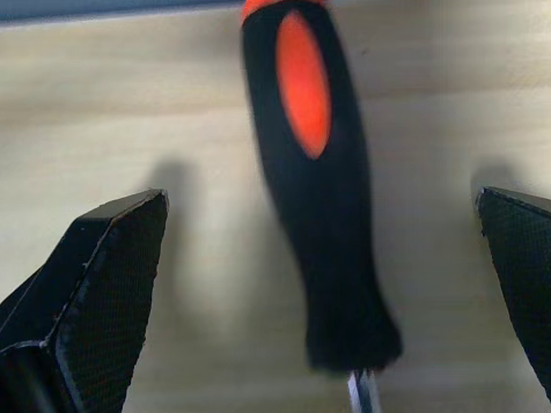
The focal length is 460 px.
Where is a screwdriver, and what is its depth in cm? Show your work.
Pixel: (311, 185)
Endpoints: (279, 218), (370, 199)
Apparent size = sqrt((370 - 279)^2 + (218 - 199)^2) = 93 px
Physical size ≈ 2.0 cm
Depth = focal length * physical size / apparent size = 460 * 2.0 / 93 = 9.9 cm
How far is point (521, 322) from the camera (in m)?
0.084
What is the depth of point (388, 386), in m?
0.089
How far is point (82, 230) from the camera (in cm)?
7.2
